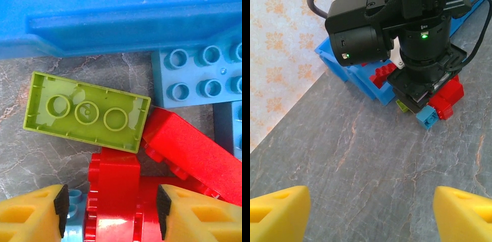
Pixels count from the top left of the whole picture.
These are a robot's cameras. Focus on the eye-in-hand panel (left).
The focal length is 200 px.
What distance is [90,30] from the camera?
0.218ft

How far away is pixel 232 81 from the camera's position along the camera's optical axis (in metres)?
0.102

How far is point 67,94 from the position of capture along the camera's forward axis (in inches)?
4.17

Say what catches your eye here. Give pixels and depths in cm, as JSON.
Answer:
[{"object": "red brick", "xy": [112, 174], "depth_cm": 9.3}, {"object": "yellow-green brick", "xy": [87, 111], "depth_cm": 10.7}]

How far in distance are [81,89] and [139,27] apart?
0.049 m

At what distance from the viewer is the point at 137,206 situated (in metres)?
0.099

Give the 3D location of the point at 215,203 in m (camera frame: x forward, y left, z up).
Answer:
(0.072, -0.034, -0.030)

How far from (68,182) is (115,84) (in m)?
0.068

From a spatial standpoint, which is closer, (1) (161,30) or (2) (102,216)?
(1) (161,30)

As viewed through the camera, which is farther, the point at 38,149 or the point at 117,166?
the point at 38,149

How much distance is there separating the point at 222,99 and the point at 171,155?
0.135 feet

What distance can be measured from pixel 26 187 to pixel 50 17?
0.345 feet

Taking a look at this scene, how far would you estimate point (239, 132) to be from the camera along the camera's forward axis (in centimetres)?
10.7

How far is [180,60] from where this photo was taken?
9.9 cm

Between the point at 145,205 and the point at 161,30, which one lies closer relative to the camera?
the point at 161,30

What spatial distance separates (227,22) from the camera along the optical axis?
7.1 centimetres

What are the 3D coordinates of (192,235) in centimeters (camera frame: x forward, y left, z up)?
(5.7, -2.0, -3.3)

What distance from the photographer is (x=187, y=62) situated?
96mm
